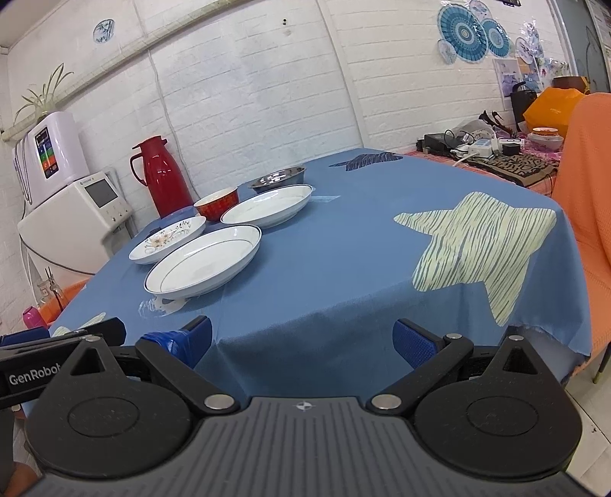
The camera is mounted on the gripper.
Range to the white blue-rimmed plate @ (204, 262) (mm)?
Roughly 401 mm from the viewpoint.

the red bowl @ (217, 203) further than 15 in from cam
Yes

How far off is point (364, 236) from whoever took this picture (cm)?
I'd estimate 34.8 cm.

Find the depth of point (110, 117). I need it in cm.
Somewhere near 85.0 cm.

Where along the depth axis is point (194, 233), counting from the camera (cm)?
Roughly 49.3 cm.

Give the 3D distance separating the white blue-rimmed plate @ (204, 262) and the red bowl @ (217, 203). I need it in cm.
Looks like 22.2 cm.

